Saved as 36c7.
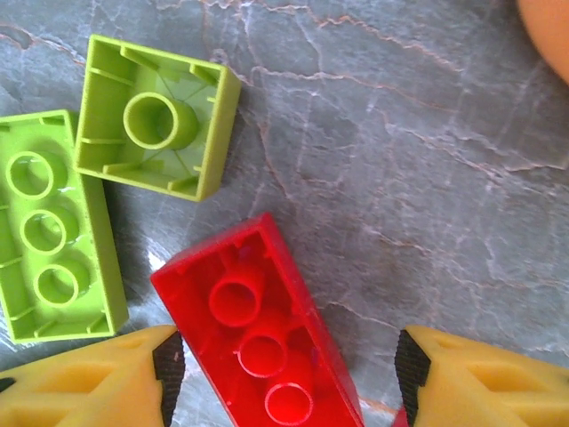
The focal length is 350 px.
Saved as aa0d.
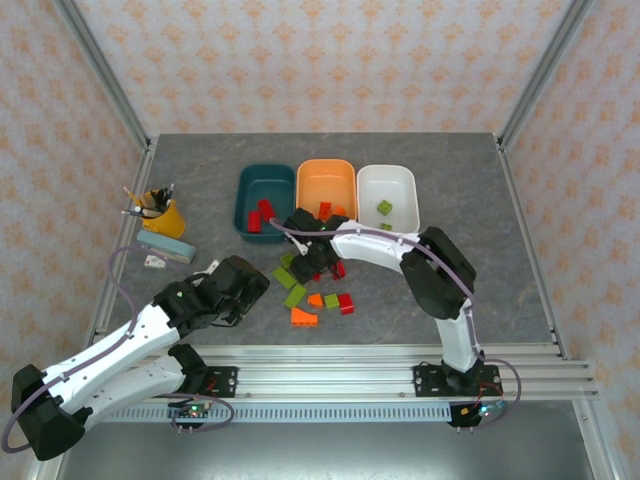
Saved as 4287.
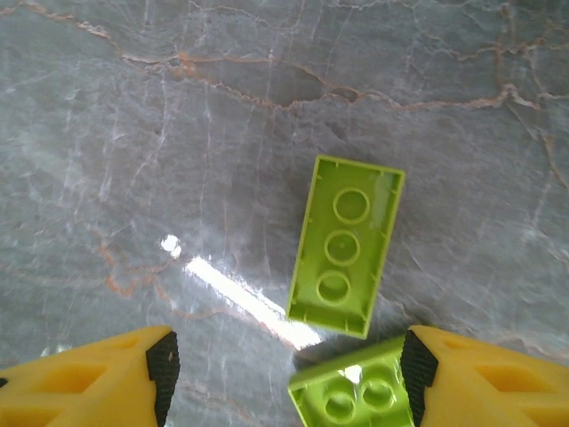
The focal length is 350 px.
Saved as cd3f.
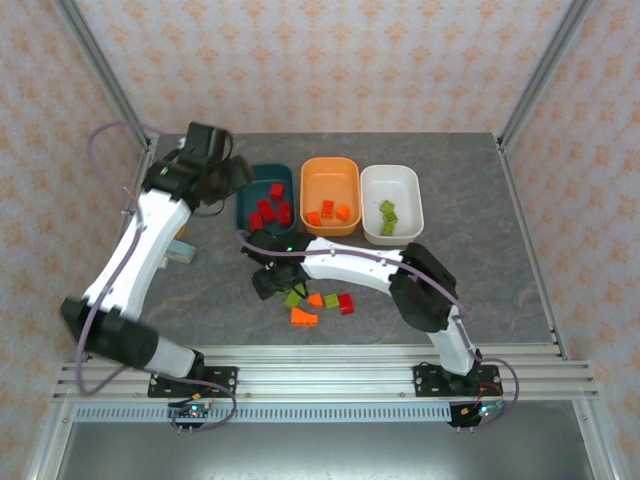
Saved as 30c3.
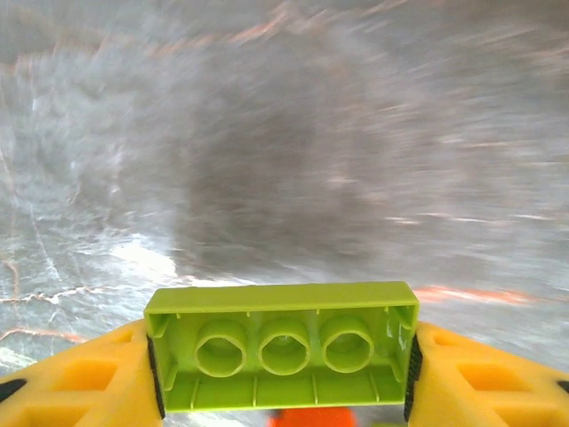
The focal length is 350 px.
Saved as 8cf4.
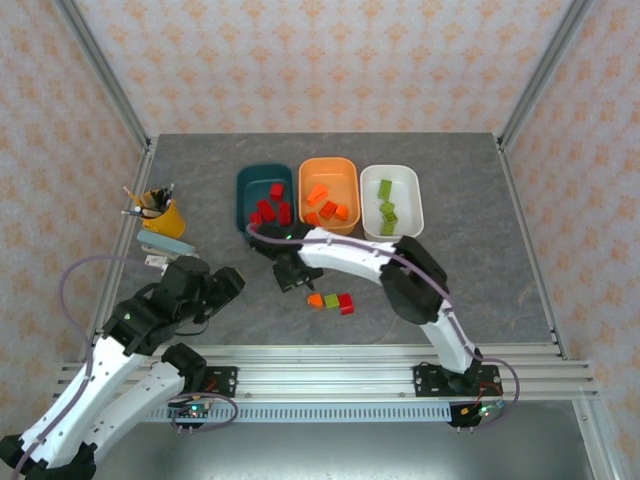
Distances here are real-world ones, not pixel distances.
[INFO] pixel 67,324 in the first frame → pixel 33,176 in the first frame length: 1.8 in.
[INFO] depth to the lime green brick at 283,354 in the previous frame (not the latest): 3.5 in.
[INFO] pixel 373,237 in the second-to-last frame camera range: 4.8 in.
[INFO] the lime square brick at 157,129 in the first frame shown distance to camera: 3.7 in.
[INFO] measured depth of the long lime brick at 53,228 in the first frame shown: 4.0 in.
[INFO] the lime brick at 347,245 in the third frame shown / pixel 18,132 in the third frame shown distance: 6.0 in.
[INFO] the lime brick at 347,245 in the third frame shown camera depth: 5.1 in.
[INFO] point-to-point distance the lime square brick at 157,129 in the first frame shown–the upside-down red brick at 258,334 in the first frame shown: 2.4 in.
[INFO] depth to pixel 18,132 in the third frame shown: 6.0 in.
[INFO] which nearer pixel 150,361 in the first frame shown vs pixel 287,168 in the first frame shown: Pixel 150,361 in the first frame shown.
